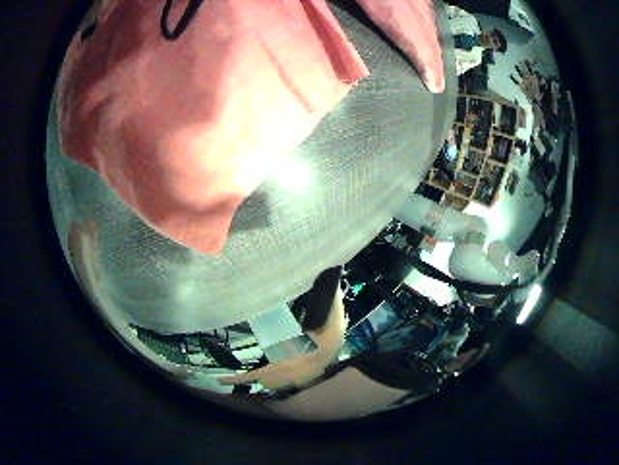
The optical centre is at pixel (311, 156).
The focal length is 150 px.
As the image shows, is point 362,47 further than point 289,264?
No

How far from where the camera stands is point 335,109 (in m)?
0.095

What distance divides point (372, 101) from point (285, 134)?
0.082 m

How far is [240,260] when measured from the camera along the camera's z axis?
8.5 centimetres

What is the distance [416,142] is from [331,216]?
0.182m

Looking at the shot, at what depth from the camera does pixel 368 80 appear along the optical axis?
0.346ft

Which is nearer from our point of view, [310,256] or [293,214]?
[293,214]

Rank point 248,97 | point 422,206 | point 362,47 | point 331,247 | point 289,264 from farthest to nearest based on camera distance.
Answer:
point 422,206 > point 331,247 > point 289,264 > point 362,47 > point 248,97

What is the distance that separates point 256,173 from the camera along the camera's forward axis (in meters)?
0.074

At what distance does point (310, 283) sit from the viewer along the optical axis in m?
0.146

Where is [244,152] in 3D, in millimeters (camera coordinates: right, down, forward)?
(-33, -2, 68)

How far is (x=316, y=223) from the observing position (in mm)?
116

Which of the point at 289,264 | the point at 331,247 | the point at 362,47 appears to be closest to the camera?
the point at 362,47

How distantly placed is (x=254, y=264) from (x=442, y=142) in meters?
0.509

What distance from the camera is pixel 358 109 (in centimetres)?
10.8

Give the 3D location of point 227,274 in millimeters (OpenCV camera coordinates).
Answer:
(-64, 89, 81)

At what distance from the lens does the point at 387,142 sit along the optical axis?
0.145 metres

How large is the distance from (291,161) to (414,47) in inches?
6.45

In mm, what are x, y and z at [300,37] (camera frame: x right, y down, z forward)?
(-6, -65, 66)

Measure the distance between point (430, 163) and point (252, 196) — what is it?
38.8cm

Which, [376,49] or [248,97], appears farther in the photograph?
[376,49]

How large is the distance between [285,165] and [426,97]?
249 mm

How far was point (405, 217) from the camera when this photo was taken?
342mm
